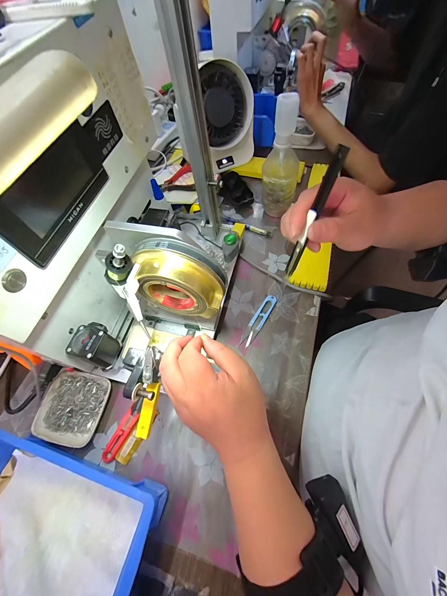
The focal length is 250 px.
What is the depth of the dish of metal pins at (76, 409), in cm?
38.2
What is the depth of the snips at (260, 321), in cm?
43.4
